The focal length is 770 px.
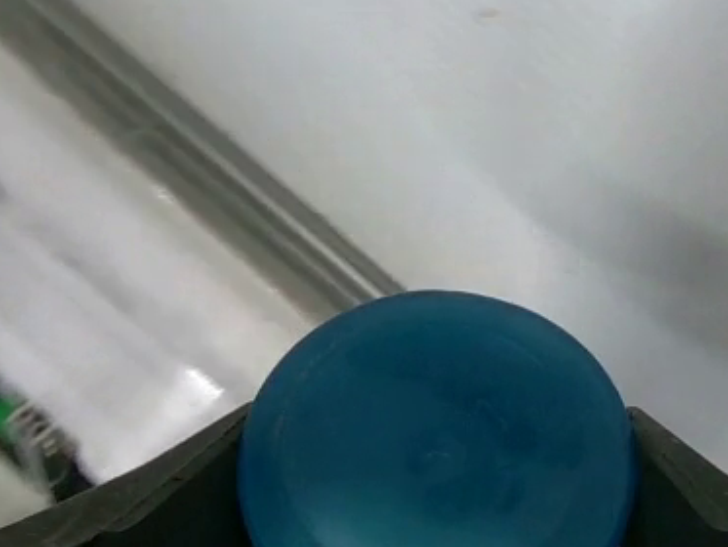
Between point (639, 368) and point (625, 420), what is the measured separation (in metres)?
0.106

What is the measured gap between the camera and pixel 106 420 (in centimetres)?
64.1

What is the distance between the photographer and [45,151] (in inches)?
14.65

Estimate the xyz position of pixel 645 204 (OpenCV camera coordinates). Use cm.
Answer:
(6.8, -1.7, 18.0)

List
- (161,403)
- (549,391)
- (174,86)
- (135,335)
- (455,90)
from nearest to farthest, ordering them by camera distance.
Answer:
(549,391)
(455,90)
(174,86)
(135,335)
(161,403)

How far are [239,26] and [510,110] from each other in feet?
0.308

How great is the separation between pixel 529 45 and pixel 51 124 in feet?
0.800

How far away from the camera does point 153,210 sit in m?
0.340

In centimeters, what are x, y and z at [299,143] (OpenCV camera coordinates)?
(-2.0, -4.2, 25.6)

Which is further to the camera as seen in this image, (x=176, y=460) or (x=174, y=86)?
(x=174, y=86)

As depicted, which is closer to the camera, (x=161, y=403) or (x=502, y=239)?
(x=502, y=239)

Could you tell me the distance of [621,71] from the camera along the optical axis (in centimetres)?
16.4

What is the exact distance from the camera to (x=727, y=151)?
0.158m

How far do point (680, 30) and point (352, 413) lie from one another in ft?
0.330

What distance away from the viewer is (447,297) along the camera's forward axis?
137 millimetres

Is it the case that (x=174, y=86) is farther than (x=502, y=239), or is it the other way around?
(x=174, y=86)

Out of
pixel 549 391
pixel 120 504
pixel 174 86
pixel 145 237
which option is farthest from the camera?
pixel 145 237

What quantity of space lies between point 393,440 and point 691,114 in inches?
3.85

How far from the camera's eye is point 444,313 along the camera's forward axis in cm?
13.3

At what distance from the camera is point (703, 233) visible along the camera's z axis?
6.85 inches

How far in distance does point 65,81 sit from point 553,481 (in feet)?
0.940

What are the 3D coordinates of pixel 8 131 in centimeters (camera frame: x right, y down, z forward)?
(-16.2, -6.5, 38.3)

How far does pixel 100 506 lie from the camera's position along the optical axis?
0.096 m
